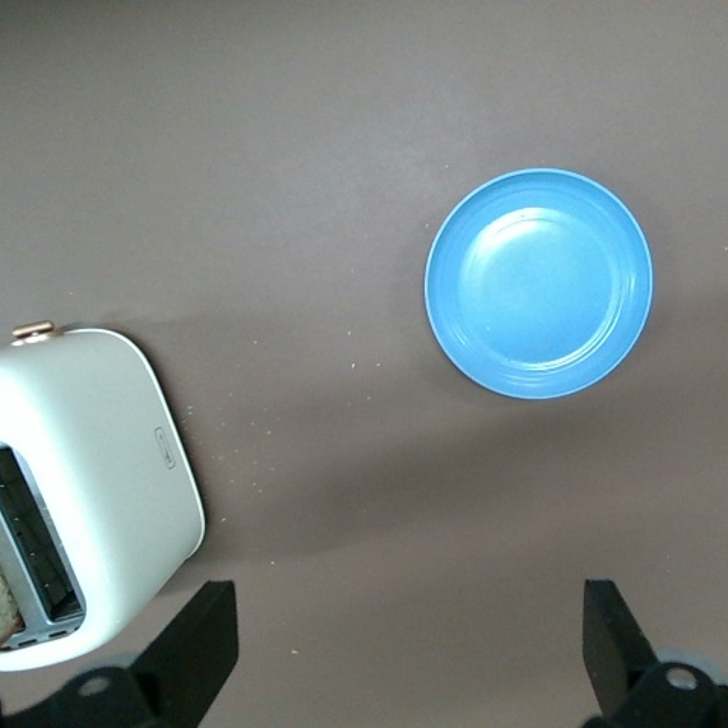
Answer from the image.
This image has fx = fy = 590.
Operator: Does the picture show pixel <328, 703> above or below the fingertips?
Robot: Pixel <328, 703> appears below the fingertips in the picture.
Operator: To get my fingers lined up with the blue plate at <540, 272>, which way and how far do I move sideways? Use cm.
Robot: Probably 9.0 centimeters to the right.
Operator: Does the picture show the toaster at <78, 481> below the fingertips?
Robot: No.
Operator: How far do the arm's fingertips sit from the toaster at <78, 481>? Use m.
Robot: It measures 0.335 meters.
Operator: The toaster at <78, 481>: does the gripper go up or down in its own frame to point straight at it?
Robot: It's down in the gripper's frame.
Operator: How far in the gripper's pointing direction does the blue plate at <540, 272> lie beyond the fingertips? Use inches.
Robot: Roughly 14.5 inches.
